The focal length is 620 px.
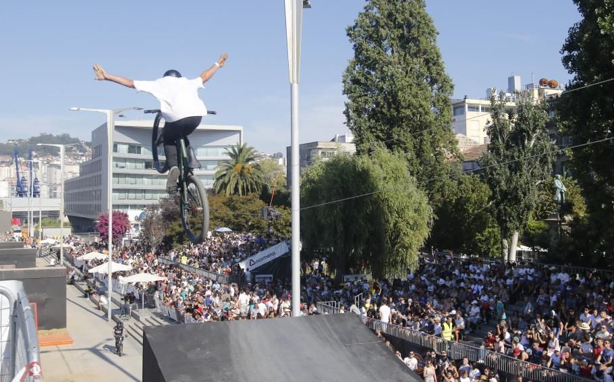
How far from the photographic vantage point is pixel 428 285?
23.8 meters

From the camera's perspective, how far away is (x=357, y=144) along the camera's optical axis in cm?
3579

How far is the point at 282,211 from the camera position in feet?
164

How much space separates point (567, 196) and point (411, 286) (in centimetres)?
2272

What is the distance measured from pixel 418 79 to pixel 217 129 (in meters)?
22.1

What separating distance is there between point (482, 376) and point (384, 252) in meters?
16.2

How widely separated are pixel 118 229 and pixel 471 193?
3844cm

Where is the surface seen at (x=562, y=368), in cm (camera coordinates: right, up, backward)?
(585, -408, -1413)

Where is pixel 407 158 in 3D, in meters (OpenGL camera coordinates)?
(5.73, 1.82, -35.13)

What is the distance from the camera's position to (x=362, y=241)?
30402mm

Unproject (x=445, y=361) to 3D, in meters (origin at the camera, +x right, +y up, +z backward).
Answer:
(3.48, -4.28, -15.48)

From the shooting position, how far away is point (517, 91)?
3092 centimetres

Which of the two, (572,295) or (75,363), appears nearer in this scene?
(572,295)

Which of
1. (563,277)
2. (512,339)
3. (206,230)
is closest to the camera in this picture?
(206,230)

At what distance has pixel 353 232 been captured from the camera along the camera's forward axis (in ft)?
101

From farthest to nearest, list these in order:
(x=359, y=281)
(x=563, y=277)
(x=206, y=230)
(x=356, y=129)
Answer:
(x=356, y=129), (x=359, y=281), (x=563, y=277), (x=206, y=230)

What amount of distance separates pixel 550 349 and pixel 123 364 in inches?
598

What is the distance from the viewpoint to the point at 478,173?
4529cm

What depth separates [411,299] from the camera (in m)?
22.0

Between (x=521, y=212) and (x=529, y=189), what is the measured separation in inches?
47.5

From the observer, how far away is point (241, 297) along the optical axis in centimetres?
2428

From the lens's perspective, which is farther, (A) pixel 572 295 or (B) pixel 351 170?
(B) pixel 351 170

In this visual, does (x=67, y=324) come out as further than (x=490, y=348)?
Yes
